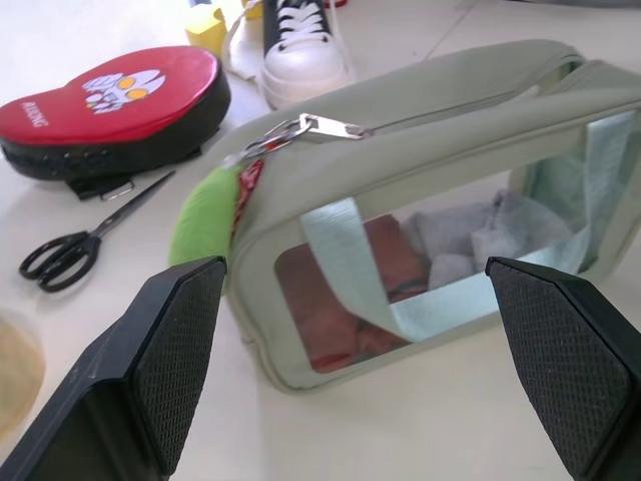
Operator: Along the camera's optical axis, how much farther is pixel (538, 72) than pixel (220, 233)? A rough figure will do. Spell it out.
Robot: Six centimetres
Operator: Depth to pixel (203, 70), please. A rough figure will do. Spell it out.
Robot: Forty-five centimetres
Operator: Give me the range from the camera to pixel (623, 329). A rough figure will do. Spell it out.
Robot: Six centimetres
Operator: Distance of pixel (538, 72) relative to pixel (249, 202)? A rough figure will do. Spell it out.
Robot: Eighteen centimetres
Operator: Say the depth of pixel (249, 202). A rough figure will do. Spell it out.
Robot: Seventeen centimetres
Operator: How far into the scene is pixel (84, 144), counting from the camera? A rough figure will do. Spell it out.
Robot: Thirty-nine centimetres
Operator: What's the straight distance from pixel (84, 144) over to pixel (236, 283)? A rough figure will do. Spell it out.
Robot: Thirty centimetres
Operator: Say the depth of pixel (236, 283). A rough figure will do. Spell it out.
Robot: Eighteen centimetres
